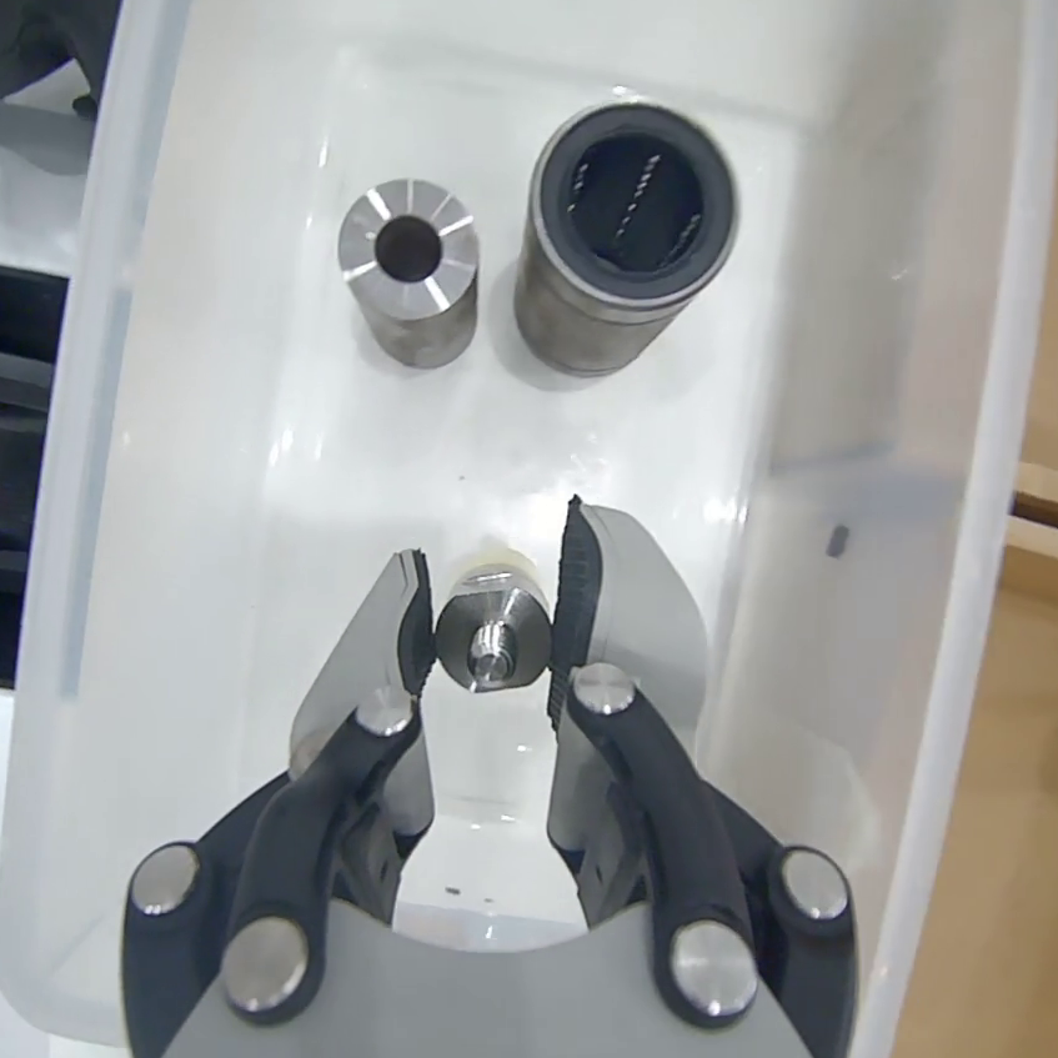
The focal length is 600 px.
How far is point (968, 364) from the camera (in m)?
0.126
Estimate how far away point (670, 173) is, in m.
0.149
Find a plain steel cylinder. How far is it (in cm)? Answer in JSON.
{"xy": [633, 195], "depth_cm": 16.4}
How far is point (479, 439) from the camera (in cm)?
21.3
